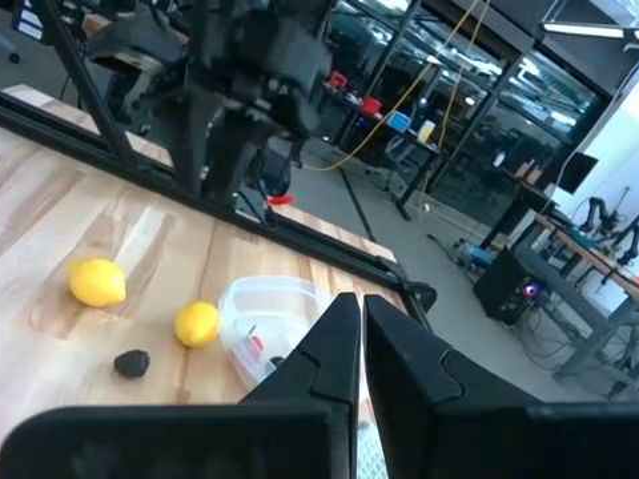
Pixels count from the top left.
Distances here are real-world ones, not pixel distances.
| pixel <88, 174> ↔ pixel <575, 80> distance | 5.20 m |
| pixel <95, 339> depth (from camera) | 0.38 m |
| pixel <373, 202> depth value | 4.56 m |
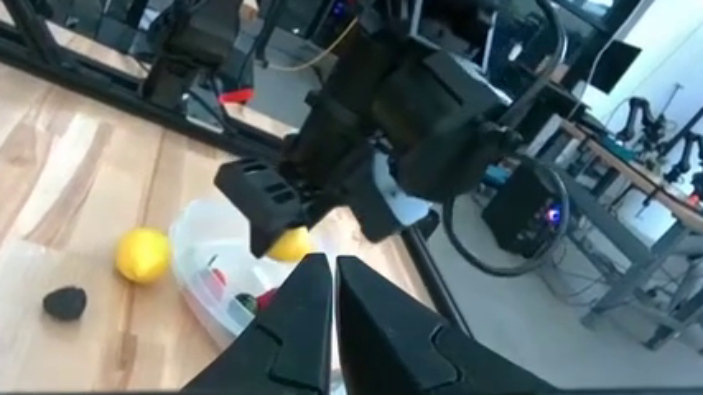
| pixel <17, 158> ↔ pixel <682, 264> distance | 4.08 m |
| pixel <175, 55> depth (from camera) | 0.61 m |
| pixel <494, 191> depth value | 4.30 m |
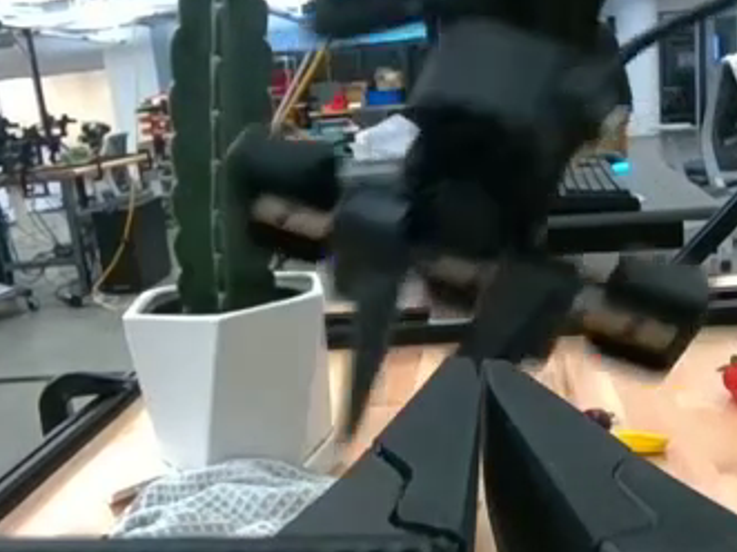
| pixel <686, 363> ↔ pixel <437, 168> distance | 0.47 m |
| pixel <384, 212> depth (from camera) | 0.26 m |
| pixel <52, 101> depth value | 4.57 m |
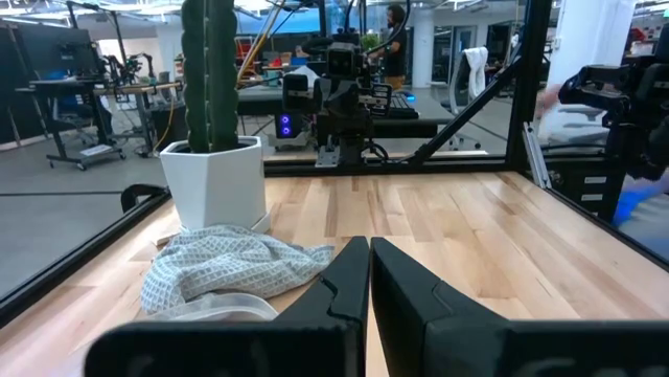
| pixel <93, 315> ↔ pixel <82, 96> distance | 3.86 m |
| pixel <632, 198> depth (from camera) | 0.75 m |
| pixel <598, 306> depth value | 0.33 m |
